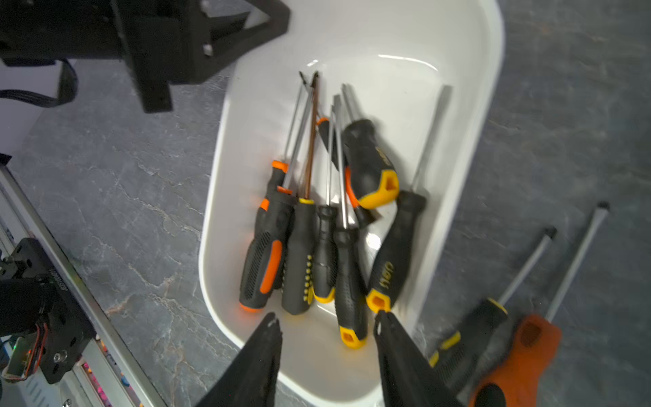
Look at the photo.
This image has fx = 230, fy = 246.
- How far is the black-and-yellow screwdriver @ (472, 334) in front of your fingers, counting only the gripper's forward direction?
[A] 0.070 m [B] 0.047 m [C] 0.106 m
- B
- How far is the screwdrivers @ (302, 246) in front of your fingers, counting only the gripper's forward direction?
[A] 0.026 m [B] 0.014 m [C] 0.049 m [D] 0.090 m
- D
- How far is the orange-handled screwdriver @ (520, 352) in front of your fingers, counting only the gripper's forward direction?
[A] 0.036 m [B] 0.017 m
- A
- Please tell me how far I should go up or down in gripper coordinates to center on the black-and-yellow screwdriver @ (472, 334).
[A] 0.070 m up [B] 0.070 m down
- B
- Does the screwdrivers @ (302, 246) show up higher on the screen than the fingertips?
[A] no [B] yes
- B
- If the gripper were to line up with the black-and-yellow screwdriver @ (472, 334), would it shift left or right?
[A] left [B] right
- B
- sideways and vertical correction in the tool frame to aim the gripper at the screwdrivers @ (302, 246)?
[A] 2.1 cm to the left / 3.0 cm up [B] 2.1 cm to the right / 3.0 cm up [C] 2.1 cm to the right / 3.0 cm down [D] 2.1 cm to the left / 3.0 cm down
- D
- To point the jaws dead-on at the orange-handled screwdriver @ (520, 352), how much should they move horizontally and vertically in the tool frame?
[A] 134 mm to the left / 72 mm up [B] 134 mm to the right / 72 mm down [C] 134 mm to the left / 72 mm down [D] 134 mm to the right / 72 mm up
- B
